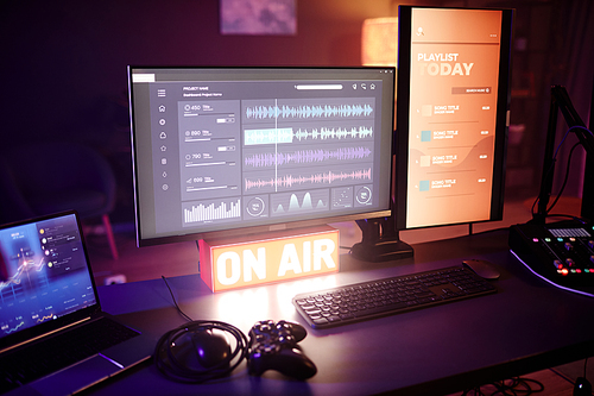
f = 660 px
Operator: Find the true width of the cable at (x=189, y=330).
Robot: Around 0.18 meters
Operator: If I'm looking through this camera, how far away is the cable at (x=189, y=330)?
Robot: Around 1.18 meters
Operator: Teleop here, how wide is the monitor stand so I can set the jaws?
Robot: Around 0.13 meters
